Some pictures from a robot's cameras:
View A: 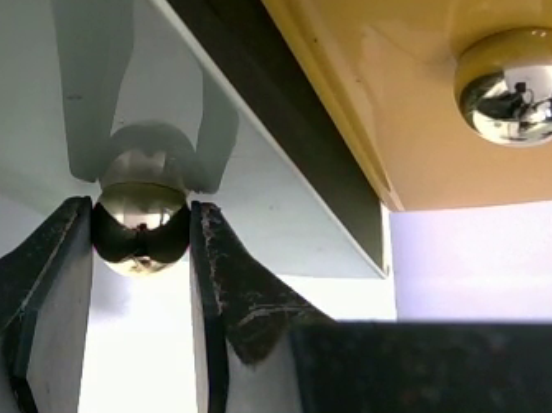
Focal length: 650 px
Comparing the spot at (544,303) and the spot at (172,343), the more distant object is the spot at (544,303).
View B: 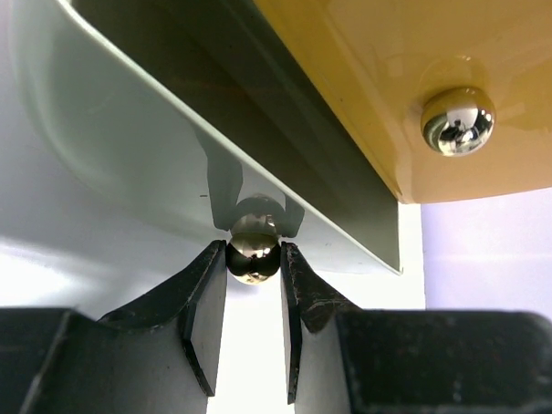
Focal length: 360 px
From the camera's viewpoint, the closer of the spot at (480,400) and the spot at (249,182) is the spot at (480,400).
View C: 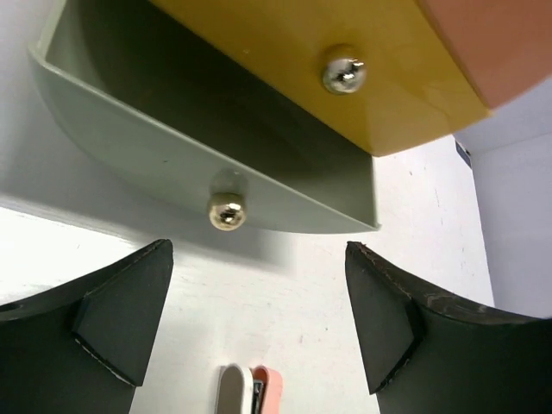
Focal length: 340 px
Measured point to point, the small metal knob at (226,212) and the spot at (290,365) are 16.5 cm apart.
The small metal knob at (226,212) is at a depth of 18.8 cm.
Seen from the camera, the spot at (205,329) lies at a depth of 23.5 cm.
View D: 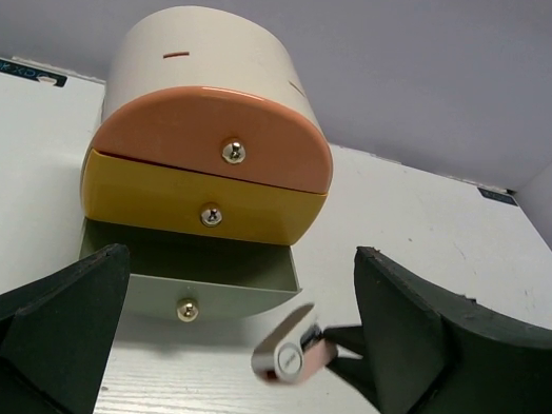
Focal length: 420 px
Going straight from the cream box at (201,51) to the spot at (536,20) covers 65.8 cm.
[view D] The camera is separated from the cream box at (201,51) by 34.7 cm.
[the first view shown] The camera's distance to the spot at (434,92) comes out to 13.7 cm.
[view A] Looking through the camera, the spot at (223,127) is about 12.3 cm away.
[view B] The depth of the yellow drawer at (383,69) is 10.9 cm.
